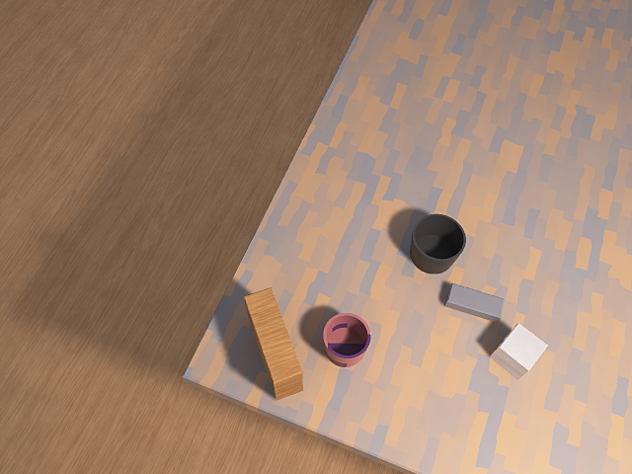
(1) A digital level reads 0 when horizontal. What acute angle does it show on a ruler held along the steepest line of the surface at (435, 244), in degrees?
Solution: 0 degrees.
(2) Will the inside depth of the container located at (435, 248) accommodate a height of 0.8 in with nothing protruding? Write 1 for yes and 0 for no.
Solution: 1
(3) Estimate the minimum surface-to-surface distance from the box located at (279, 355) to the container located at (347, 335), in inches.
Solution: 1.3 in.
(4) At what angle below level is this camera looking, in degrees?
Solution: 62 degrees.
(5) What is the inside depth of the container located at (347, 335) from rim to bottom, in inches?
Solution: 1.3 in.
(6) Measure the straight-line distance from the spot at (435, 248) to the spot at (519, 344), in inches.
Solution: 5.8 in.
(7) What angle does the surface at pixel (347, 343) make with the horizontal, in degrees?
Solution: 0 degrees.
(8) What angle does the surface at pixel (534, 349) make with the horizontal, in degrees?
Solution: 0 degrees.
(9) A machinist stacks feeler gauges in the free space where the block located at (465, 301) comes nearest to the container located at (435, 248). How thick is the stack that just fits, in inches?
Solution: 0.7 in.
